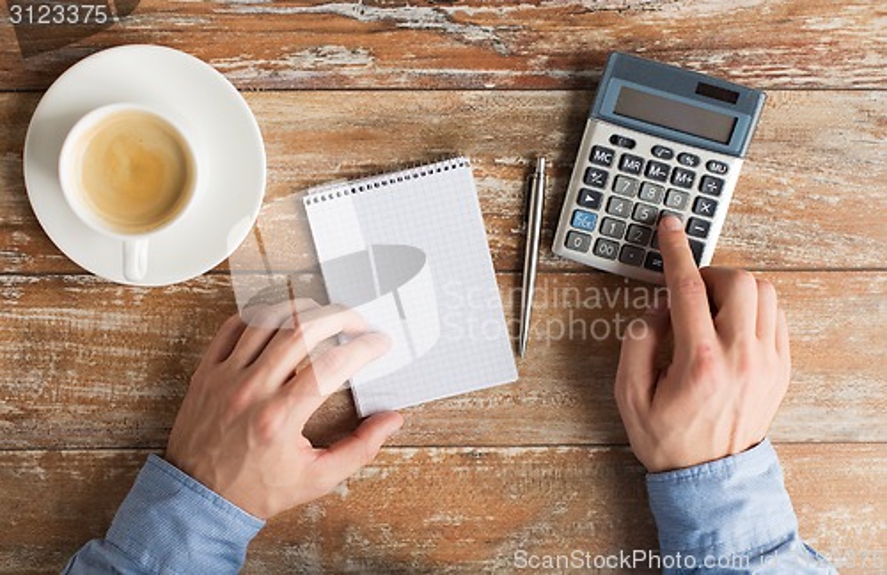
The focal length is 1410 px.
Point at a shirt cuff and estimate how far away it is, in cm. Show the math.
Location: (722, 506)
Endpoints: (653, 515), (788, 497)
Span in the image = sqrt((788 - 653)^2 + (515 - 497)^2) = 136 px
Physical span ≈ 8.7 cm
Distance from the camera = focal length * physical span / span in the image = 1410 * 8.7 / 136 = 90.2 cm
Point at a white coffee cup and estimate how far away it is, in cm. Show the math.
Location: (130, 176)
Endpoints: (123, 103), (141, 279)
Span in the image = sqrt((141 - 123)^2 + (279 - 103)^2) = 177 px
Physical span ≈ 11.1 cm
Distance from the camera = focal length * physical span / span in the image = 1410 * 11.1 / 177 = 88.4 cm
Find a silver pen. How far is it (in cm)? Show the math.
Location: (531, 251)
Endpoints: (522, 355), (540, 158)
Span in the image = sqrt((540 - 522)^2 + (355 - 158)^2) = 198 px
Physical span ≈ 13.0 cm
Distance from the camera = focal length * physical span / span in the image = 1410 * 13.0 / 198 = 92.6 cm
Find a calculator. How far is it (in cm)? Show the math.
Location: (653, 165)
Endpoints: (593, 267), (708, 77)
Span in the image = sqrt((708 - 593)^2 + (267 - 77)^2) = 222 px
Physical span ≈ 14.3 cm
Distance from the camera = focal length * physical span / span in the image = 1410 * 14.3 / 222 = 90.8 cm
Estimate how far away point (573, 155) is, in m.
0.94
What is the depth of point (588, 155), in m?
0.91
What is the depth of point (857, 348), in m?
0.95
